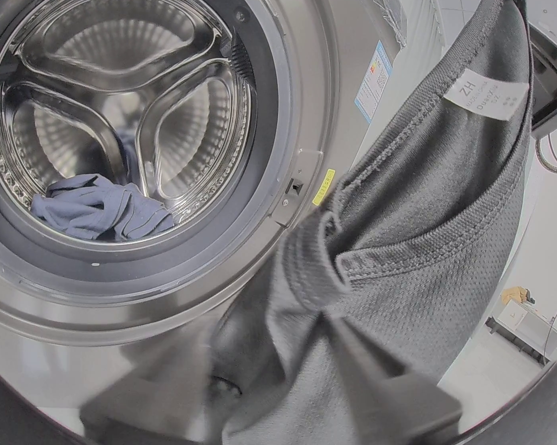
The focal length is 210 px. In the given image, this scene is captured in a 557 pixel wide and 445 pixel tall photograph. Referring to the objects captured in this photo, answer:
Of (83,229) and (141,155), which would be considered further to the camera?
(141,155)

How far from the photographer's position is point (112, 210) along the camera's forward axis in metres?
0.205

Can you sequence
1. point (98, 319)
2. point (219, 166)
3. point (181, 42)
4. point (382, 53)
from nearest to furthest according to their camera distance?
point (98, 319), point (382, 53), point (181, 42), point (219, 166)

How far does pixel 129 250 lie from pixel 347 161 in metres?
0.317

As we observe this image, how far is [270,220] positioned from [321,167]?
0.096 m

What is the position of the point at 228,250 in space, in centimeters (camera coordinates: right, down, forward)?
(-5.7, 3.3, 23.4)

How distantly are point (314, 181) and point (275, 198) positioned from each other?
0.062 m

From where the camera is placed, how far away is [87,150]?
0.291 metres

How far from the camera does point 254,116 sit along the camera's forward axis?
0.235 meters

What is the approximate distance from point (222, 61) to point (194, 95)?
0.323 ft

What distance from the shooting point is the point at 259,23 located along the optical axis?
0.414ft

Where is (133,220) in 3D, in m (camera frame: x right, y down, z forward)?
(-0.192, 0.000, 0.237)

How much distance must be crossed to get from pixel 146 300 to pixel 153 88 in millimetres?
361

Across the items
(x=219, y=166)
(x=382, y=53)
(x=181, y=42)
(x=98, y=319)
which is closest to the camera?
(x=98, y=319)

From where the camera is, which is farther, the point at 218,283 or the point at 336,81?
the point at 218,283

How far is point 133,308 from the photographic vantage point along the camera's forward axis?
0.194m

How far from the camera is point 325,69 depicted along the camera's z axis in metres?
0.196

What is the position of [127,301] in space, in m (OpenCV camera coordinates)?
(-0.156, 0.087, 0.180)

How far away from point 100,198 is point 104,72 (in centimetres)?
24.6

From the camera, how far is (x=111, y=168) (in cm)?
32.5

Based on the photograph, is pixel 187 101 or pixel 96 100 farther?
pixel 187 101

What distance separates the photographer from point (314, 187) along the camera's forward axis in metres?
0.273

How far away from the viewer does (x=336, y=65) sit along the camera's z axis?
0.195 meters
